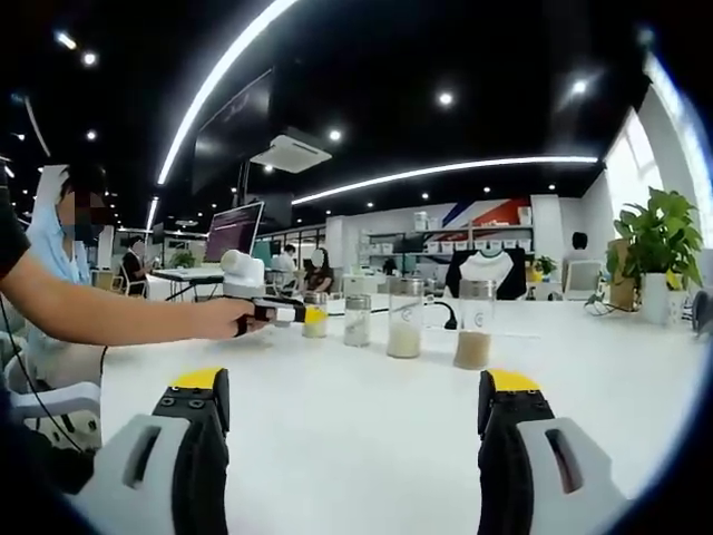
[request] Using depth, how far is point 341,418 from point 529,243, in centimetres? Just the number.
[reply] 489
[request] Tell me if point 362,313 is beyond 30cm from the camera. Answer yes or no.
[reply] Yes.
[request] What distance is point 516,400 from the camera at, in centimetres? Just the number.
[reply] 7
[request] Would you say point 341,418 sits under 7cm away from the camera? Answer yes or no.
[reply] No.
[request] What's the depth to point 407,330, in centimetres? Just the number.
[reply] 33
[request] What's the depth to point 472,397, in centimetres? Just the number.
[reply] 20
